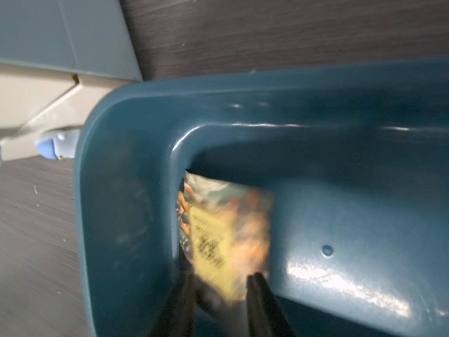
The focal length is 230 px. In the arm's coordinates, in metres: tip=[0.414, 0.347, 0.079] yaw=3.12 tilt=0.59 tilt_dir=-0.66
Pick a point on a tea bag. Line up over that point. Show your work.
Tea bag: pixel (228, 228)
Spot straight below the gripper: (250, 255)
Offset right in the picture ≈ -0.010 m
Offset up in the picture ≈ 0.012 m
Picture right, in the arm's axes = (cos(yaw), sin(yaw)) = (cos(3.12), sin(3.12)) = (-1.000, 0.022)
Picture up, in the arm's axes = (-sin(yaw), cos(yaw)) = (-0.022, -1.000)
Move = offset right · picture right + offset up · picture up = -0.010 · (-1.000, 0.022) + 0.012 · (-0.022, -1.000) = (0.010, -0.012) m
New position = tip + move = (0.414, 0.347) + (0.010, -0.012) = (0.424, 0.335) m
Length of the move = √(0.010² + (-0.012)²) = 0.016 m
Lined up to begin with (within 0.02 m)? 0.016 < 0.02, so yes
